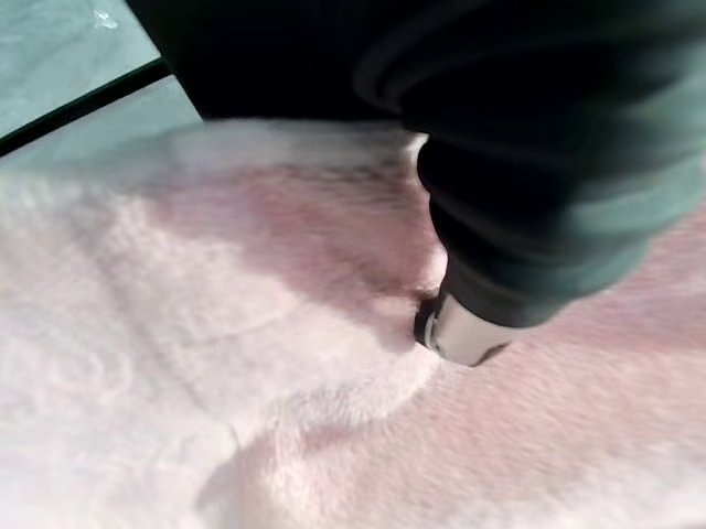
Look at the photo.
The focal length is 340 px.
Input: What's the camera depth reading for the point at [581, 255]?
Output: 0.063m
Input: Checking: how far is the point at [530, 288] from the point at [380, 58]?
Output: 0.053m
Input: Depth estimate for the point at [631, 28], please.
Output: 0.037m
